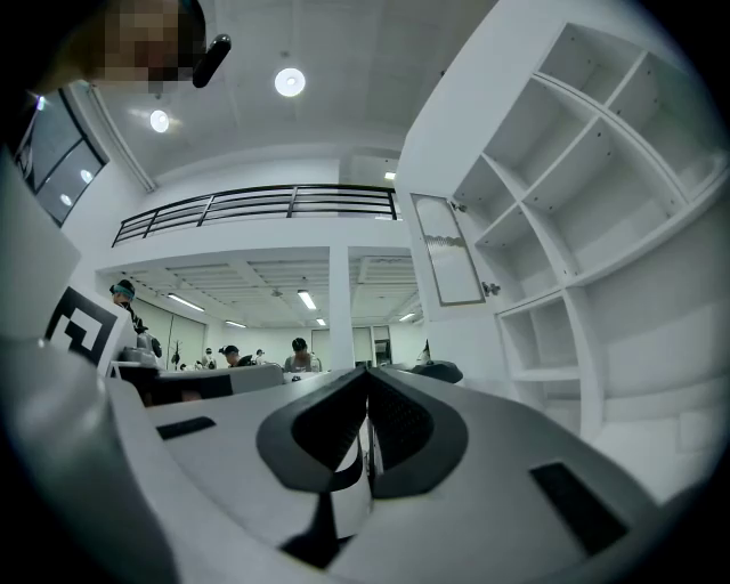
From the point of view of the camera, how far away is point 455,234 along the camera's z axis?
2.280ft

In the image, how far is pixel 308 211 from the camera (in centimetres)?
226.4

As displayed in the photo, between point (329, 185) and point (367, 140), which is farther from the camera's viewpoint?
point (367, 140)

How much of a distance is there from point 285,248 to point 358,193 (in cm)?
152.3

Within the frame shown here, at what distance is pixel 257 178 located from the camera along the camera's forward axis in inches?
105.82

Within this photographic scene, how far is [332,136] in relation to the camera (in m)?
2.856

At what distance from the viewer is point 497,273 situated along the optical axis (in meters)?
0.656

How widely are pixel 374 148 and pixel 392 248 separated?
2.586 metres

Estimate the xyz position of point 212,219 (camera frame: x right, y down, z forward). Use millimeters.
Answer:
(-2379, -1029, 2003)

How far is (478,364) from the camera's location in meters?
0.966

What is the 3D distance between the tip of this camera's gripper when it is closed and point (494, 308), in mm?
691

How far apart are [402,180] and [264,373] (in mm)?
2637

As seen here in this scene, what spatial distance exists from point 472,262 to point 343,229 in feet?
5.343

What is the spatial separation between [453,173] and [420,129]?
986mm

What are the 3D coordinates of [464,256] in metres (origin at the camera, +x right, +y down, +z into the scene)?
(0.400, -0.128, 0.656)

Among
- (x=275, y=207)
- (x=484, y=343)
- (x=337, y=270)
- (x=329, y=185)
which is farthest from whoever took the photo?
(x=329, y=185)

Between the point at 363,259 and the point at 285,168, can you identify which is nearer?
the point at 363,259

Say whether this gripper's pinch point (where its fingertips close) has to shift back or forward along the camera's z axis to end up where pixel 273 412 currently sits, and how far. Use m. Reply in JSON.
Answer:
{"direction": "back", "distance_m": 0.051}

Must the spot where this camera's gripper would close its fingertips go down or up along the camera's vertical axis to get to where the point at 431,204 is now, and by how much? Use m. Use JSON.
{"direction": "up", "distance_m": 0.442}

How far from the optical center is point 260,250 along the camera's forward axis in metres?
1.819

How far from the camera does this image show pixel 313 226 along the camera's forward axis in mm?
1945

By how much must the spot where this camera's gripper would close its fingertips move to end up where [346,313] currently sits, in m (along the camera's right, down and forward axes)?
(-0.214, 0.209, 1.582)

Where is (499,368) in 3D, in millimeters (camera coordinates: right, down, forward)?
(751, 473, 796)

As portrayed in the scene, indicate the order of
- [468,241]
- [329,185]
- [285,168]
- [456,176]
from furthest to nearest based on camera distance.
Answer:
[285,168], [329,185], [456,176], [468,241]

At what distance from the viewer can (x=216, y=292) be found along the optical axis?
316.0cm

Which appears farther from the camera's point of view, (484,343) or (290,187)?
(290,187)

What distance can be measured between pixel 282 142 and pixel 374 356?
7.171 m
